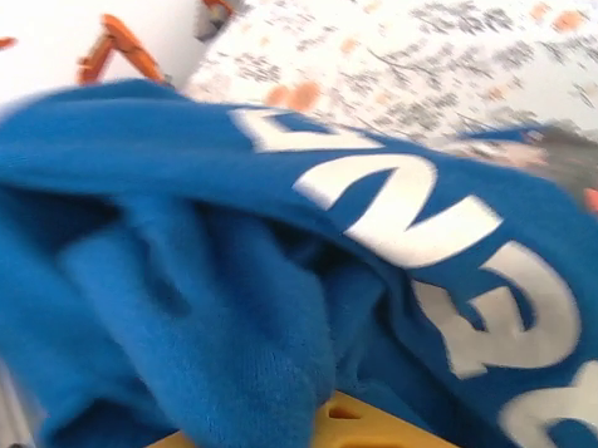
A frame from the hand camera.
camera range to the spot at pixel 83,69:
64.7 cm
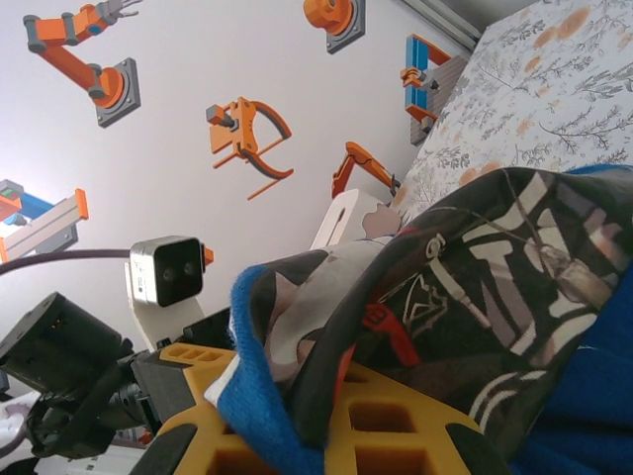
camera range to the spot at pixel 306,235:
76.8 cm
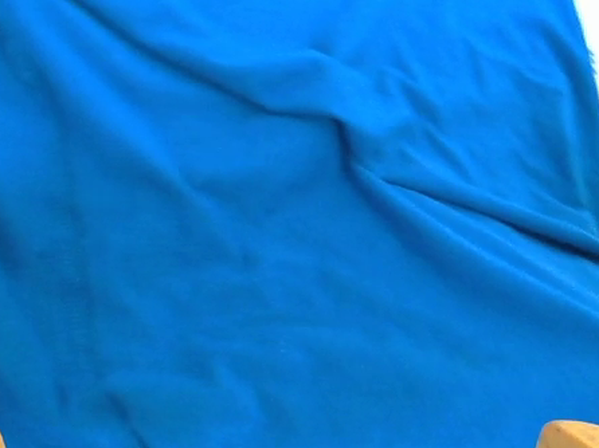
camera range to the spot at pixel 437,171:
30.0 cm
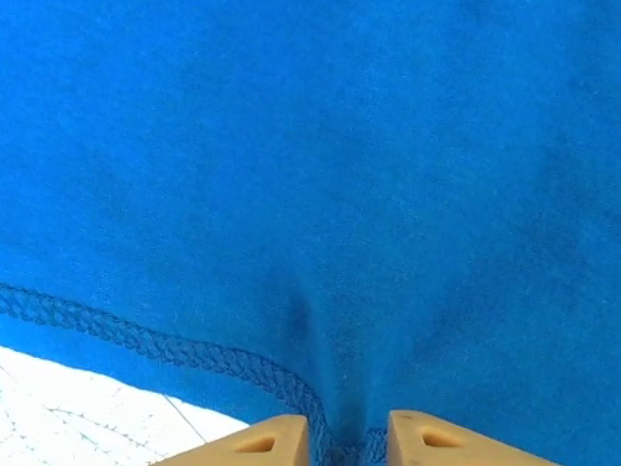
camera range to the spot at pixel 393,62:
9.9 cm
